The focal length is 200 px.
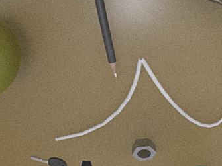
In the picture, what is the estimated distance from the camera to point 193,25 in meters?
0.15

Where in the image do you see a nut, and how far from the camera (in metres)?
(144, 153), 0.230 metres

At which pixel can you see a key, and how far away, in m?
(53, 162), 0.260 m

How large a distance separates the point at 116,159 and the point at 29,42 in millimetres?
178

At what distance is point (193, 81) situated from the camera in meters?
0.18

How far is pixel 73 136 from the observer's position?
227 mm

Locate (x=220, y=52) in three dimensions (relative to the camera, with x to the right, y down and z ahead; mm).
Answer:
(100, -31, 162)

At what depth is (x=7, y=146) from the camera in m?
0.26

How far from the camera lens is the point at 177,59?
172 mm

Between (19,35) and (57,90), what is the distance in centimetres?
6.8

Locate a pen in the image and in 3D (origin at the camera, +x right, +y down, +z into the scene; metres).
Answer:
(100, 2), at (-0.010, -0.063, 0.148)

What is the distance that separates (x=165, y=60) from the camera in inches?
6.83

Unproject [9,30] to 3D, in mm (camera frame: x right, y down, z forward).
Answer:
(-85, -44, 146)

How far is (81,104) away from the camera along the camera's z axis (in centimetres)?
20.7

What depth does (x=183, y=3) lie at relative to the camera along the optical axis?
14.6 centimetres
